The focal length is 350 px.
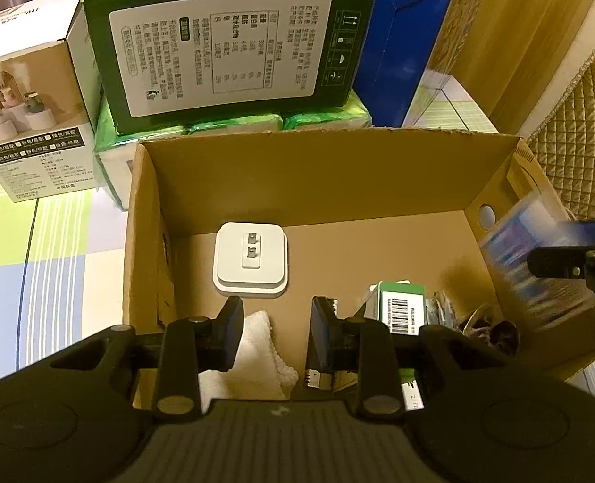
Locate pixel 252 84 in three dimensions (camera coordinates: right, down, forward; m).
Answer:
(-0.034, -0.122, 0.253)

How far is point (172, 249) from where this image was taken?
1.023 ft

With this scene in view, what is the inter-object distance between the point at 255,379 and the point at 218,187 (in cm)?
14.8

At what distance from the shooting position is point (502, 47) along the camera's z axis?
1.863 feet

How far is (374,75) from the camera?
1.117ft

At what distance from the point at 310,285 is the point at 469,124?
37.8 cm

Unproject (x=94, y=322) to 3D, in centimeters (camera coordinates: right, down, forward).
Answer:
(-18.1, 7.6, 27.3)

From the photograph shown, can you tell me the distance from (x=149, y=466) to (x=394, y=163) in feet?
0.929

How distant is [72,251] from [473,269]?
0.423m

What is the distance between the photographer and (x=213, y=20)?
0.641 feet

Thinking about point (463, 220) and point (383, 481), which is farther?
point (463, 220)

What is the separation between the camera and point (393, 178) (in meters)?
0.307

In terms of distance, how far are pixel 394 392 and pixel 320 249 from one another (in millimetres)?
275

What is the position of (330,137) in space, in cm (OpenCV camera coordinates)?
(2.4, -7.5, 24.6)

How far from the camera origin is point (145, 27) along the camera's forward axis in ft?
0.598

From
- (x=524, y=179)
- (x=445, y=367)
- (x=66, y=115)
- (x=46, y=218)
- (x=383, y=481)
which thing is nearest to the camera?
(x=383, y=481)

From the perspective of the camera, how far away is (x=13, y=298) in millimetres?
263

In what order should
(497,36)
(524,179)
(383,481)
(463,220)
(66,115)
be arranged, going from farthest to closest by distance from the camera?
(497,36) → (463,220) → (524,179) → (66,115) → (383,481)

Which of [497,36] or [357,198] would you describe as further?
[497,36]

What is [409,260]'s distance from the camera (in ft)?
1.151

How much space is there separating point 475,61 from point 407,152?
51.1cm

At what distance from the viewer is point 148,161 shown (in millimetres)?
213

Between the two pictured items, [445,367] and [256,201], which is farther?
[256,201]
